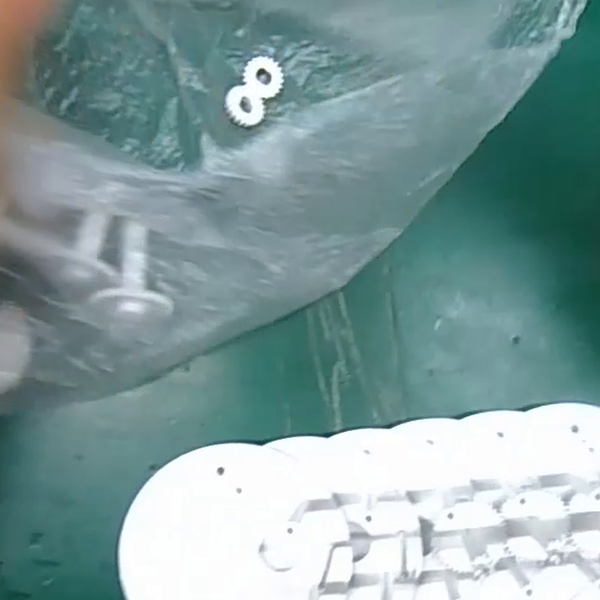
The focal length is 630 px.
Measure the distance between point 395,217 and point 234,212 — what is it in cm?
4.6

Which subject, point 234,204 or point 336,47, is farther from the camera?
point 336,47

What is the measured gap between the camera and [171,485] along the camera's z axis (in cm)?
17.3

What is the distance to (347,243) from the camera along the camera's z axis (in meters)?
0.175

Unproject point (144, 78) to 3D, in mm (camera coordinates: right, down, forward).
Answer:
(-41, -59, 183)

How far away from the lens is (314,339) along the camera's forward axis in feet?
0.597

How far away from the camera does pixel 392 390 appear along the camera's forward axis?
0.182m

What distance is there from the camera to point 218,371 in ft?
0.591

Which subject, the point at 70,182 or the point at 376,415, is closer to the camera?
the point at 70,182

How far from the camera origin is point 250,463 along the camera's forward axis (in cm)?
17.1

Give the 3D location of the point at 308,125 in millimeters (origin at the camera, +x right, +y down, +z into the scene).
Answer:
(2, -40, 153)

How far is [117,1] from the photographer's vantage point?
18.1cm

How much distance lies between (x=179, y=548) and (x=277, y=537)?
1.07 inches

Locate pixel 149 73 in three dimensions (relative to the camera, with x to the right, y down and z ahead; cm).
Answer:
(-4.0, -6.0, 18.3)

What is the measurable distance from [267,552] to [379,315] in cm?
7.4

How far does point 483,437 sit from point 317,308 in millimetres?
61

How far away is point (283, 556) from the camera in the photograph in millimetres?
170

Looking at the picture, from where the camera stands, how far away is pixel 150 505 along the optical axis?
172mm

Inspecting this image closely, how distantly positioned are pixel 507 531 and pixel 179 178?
0.125 metres

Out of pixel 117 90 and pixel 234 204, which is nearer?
pixel 234 204
